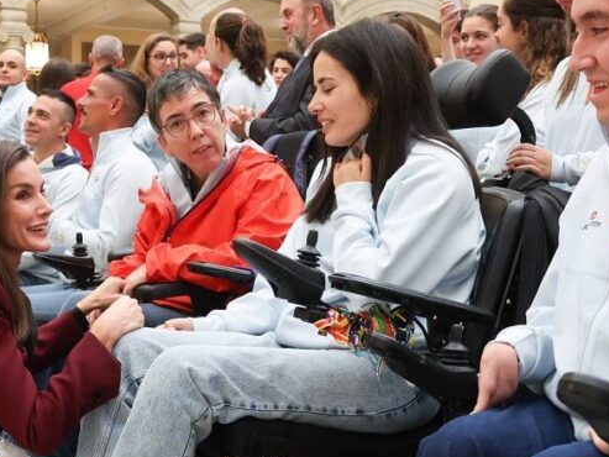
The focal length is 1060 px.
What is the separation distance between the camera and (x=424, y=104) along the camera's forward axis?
216cm

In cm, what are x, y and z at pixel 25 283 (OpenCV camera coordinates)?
(-110, 22, 410)

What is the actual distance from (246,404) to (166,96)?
1.43 m

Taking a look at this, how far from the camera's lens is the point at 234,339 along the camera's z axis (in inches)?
88.4

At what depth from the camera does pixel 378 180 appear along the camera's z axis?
210 cm

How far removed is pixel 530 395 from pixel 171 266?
4.22ft

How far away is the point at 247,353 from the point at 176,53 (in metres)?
3.77

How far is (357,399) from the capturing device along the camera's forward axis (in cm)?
183

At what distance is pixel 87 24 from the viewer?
16.0 m

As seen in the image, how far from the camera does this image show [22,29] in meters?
11.6

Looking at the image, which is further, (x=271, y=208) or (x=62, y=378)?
(x=271, y=208)

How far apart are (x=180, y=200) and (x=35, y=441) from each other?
124cm

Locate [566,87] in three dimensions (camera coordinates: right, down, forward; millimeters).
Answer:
(667, -359, 2790)

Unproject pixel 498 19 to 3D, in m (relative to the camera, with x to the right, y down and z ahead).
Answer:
(0.69, -0.75, 3.90)

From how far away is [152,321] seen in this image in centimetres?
270

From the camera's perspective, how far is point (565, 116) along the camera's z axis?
2823mm

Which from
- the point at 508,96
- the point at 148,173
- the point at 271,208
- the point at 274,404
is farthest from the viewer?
the point at 148,173

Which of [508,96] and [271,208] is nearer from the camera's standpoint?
[508,96]

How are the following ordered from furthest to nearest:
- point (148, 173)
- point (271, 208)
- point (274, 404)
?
1. point (148, 173)
2. point (271, 208)
3. point (274, 404)

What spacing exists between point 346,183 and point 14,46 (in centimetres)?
1000

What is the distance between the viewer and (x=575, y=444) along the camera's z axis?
53.7 inches

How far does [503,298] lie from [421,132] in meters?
0.40

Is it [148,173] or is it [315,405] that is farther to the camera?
[148,173]
